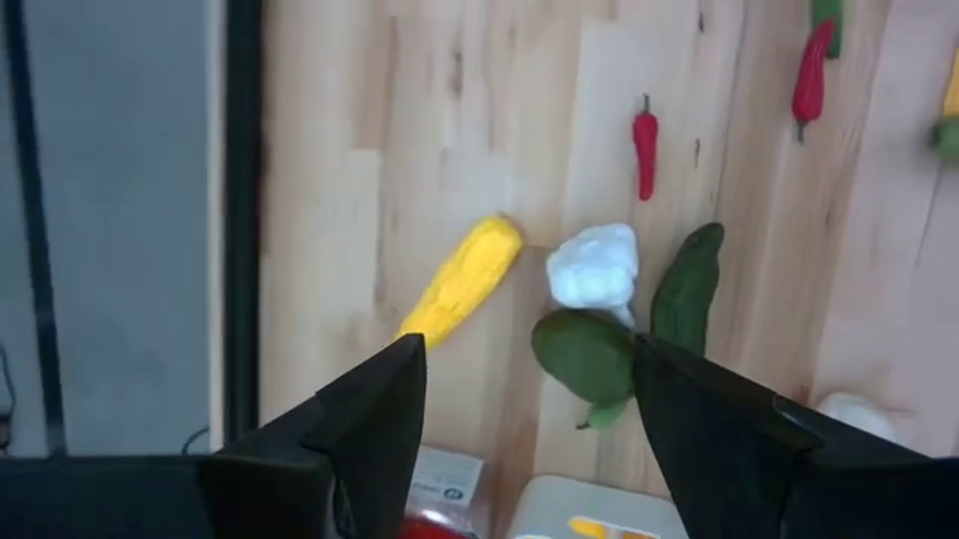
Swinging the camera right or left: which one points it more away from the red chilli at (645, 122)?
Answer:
left
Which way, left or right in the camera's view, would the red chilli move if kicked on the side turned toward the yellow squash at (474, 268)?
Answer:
right
